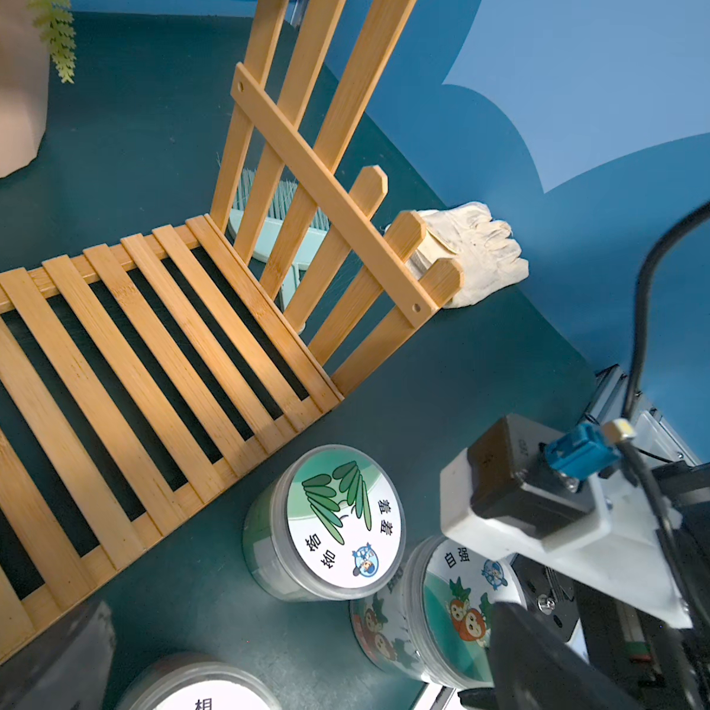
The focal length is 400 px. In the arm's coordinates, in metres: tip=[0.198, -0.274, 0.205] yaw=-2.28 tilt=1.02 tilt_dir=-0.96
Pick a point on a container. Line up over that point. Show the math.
Container: pixel (324, 528)
Going straight down, the gripper lands at: (185, 617)
Offset right in the picture ≈ 0.059 m
Offset up in the picture ≈ 0.039 m
Picture right, in the arm's axes = (cos(yaw), sin(yaw)) = (cos(-2.28), sin(-2.28)) = (-0.651, -0.759)
Picture up, in the arm's axes = (-sin(yaw), cos(yaw)) = (0.759, -0.651)
Move = offset right × picture right + offset up × picture up = 0.059 × (-0.651, -0.759) + 0.039 × (0.759, -0.651) = (-0.009, -0.070) m
Goal = tip + move = (0.198, -0.274) + (-0.009, -0.070) = (0.189, -0.344) m
Length of the move = √((-0.009)² + (-0.070)²) = 0.071 m
Lined up already (within 0.02 m)? 0.071 ≥ 0.02, so no
